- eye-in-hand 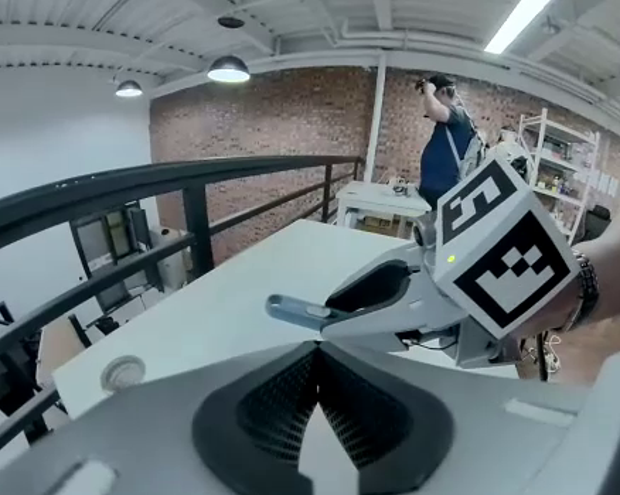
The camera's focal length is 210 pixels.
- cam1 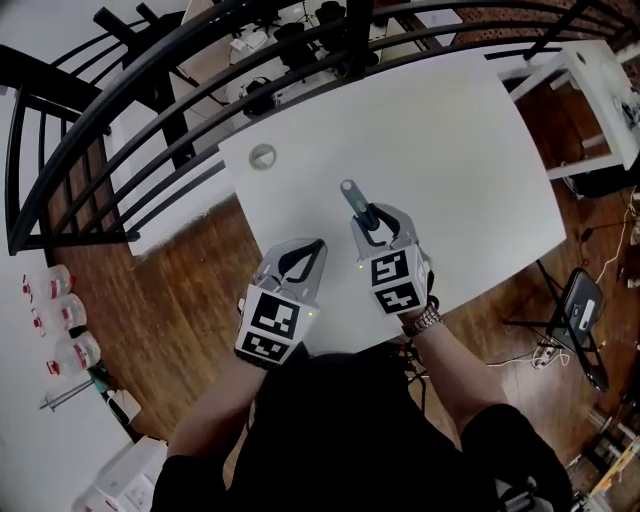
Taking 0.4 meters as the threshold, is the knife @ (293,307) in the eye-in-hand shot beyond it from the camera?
no
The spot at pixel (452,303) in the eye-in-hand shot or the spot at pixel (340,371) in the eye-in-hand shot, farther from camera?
the spot at pixel (452,303) in the eye-in-hand shot
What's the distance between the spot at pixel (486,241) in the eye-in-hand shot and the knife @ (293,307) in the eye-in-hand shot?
approximately 0.167 meters
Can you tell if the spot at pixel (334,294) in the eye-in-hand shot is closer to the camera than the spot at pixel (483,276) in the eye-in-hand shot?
no
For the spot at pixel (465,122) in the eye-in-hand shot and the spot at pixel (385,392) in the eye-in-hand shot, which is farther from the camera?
the spot at pixel (465,122) in the eye-in-hand shot
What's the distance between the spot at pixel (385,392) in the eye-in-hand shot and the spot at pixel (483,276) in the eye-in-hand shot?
approximately 0.074 meters
